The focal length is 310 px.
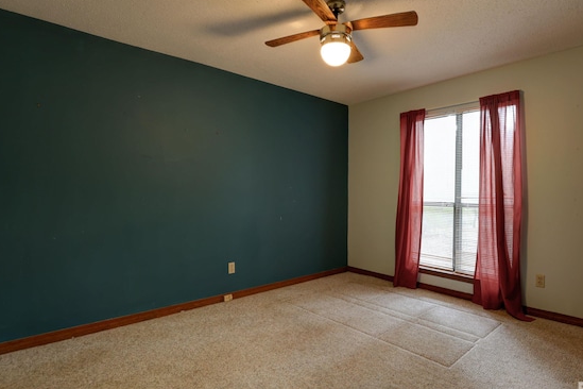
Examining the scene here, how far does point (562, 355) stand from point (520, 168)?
5.47 feet

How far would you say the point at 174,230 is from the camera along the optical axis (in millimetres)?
3169

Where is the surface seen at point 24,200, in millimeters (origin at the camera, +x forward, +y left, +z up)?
(2493, 2032, -48)

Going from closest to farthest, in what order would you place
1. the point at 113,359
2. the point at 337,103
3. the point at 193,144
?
the point at 113,359 < the point at 193,144 < the point at 337,103

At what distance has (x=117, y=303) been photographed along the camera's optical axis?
2.84 meters

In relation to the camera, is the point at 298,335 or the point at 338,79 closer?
the point at 298,335

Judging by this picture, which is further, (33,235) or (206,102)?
(206,102)

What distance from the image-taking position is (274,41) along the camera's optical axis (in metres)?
2.27

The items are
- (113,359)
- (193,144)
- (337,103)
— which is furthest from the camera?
(337,103)

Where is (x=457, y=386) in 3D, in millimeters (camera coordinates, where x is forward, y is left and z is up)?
(1818, -1021, -1179)

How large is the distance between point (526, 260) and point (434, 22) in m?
2.40

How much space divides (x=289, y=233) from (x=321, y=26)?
243cm

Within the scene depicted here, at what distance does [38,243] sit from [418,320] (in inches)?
129

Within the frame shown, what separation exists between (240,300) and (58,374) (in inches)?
66.3

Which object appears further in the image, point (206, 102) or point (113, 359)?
point (206, 102)

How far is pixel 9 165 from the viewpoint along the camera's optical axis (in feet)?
8.02

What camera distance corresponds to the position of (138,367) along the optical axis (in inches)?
84.2

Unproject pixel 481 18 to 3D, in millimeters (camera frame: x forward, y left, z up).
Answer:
(2291, -1440, 1327)

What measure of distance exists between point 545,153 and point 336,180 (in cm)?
249

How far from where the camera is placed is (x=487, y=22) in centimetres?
234

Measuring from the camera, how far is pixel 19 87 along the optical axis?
2.49 metres

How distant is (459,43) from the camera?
2670 millimetres

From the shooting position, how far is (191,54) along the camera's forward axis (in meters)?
3.12
